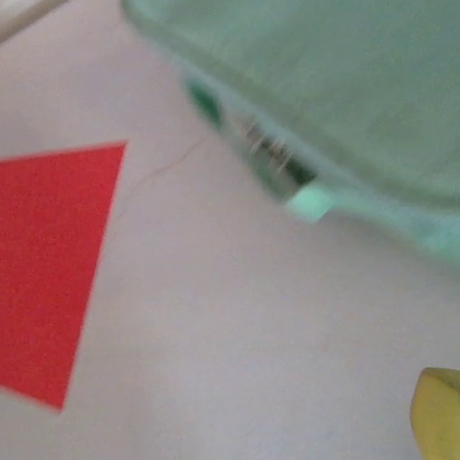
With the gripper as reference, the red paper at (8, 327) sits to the left.
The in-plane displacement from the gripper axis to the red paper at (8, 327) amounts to 12 centimetres to the left and 18 centimetres down.
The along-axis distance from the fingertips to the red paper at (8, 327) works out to 24 centimetres.
